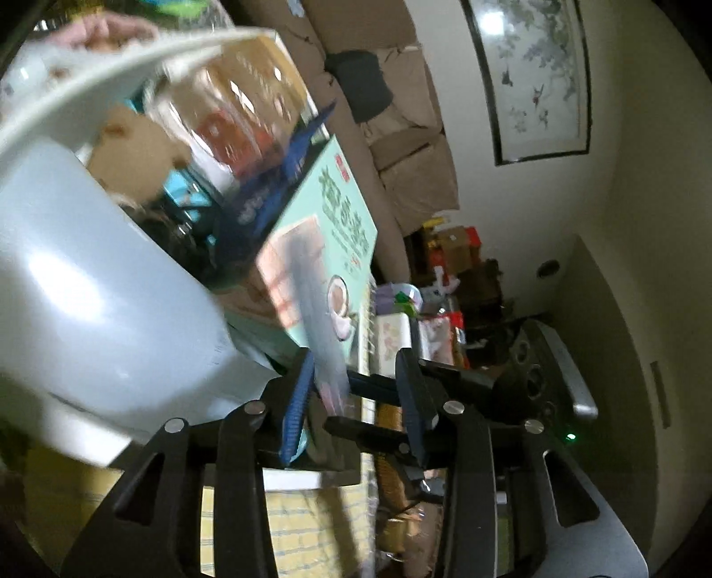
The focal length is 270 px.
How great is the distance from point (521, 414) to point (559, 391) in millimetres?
39

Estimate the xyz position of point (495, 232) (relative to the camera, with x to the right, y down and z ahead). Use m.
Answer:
(1.318, -0.508, 2.306)

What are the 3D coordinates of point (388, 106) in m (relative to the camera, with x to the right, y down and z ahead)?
(0.175, -0.926, 1.187)

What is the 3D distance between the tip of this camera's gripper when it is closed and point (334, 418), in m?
0.035

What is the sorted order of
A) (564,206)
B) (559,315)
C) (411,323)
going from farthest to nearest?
(559,315) → (564,206) → (411,323)

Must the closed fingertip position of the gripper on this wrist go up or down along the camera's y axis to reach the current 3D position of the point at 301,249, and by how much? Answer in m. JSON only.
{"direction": "up", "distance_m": 0.057}

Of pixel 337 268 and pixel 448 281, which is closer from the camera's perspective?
pixel 337 268

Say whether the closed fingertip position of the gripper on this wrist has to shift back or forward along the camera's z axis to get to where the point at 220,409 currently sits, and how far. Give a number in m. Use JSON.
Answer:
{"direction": "back", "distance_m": 0.030}

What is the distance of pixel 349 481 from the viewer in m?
0.196

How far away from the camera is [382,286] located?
80.9cm

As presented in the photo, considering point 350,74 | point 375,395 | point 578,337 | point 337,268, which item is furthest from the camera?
point 578,337

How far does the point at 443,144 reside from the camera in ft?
4.890

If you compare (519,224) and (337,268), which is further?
(519,224)

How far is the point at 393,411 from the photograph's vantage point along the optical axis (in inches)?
20.78

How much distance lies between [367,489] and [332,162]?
523 millimetres

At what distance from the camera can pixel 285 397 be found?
7.9 cm

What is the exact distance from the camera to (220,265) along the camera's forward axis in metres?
0.121

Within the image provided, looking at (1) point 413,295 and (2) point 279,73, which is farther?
(1) point 413,295

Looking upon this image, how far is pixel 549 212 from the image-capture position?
6.700 feet

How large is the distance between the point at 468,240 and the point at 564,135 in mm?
1281

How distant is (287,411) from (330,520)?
13.81 inches

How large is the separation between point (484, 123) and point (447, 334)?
5.265 ft

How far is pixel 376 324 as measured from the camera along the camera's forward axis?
2.248ft

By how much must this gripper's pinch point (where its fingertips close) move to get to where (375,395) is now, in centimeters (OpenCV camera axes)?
(1.3, 3.2, 2.8)

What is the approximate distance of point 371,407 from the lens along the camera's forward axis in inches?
20.88

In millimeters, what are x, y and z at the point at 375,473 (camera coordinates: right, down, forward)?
(41, 369, 451)

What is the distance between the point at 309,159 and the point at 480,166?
2.038m
